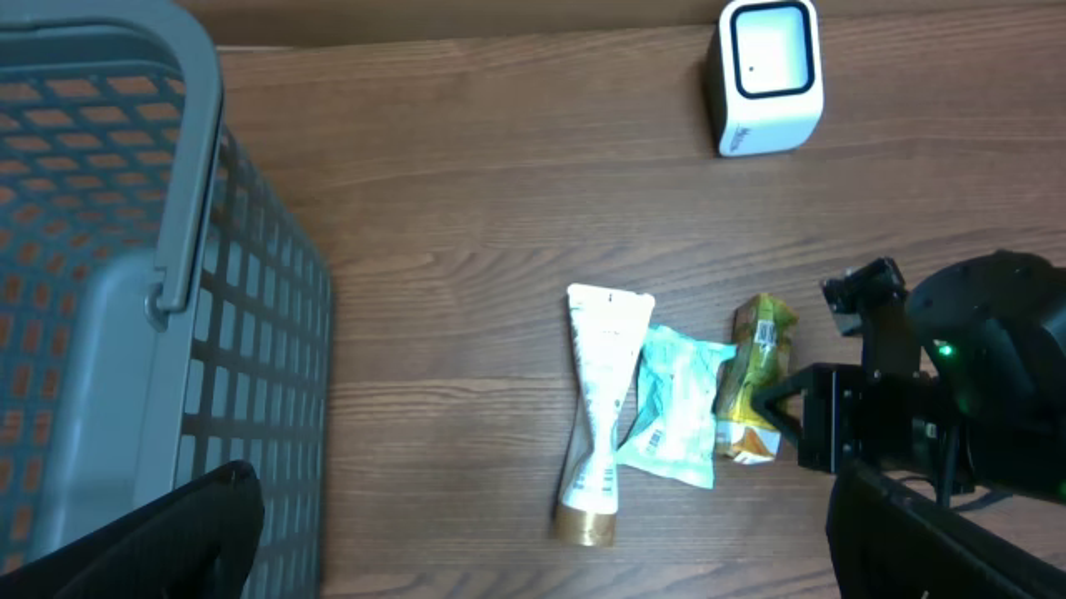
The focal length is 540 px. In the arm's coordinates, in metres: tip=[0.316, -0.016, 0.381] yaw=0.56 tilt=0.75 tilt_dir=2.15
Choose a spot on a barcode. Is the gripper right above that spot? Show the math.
Barcode: pixel (763, 330)
Going straight down, the gripper lands at: (541, 470)
Offset right in the picture: about 0.181 m
Offset up in the picture: about 0.111 m
Picture right, in the arm's axes = (cos(yaw), sin(yaw)) = (cos(0.56), sin(0.56)) = (0.847, 0.531)
Picture up, in the arm's axes = (-sin(yaw), cos(yaw)) = (-0.531, 0.847)
Move = offset right * picture right + offset up * picture up = 0.181 * (0.847, 0.531) + 0.111 * (-0.531, 0.847) = (0.094, 0.190) m
Goal = tip + move = (0.316, -0.016) + (0.094, 0.190) = (0.410, 0.174) m
Length of the move = sqrt(0.094^2 + 0.190^2) = 0.212 m
Lined up (within 0.02 m)? 0.212 >= 0.02, so no
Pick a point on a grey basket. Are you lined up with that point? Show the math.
Grey basket: pixel (169, 300)
Going straight down, the gripper lands at: (541, 470)
Offset right in the picture: about -0.156 m
Offset up in the picture: about 0.069 m
Picture right, in the arm's axes = (cos(yaw), sin(yaw)) = (cos(0.56), sin(0.56)) = (0.847, 0.531)
Picture up, in the arm's axes = (-sin(yaw), cos(yaw)) = (-0.531, 0.847)
Move = offset right * picture right + offset up * picture up = -0.156 * (0.847, 0.531) + 0.069 * (-0.531, 0.847) = (-0.169, -0.024) m
Goal = tip + move = (0.316, -0.016) + (-0.169, -0.024) = (0.147, -0.040) m
Length of the move = sqrt((-0.169)^2 + (-0.024)^2) = 0.171 m
Lined up (within 0.02 m)? 0.171 >= 0.02, so no
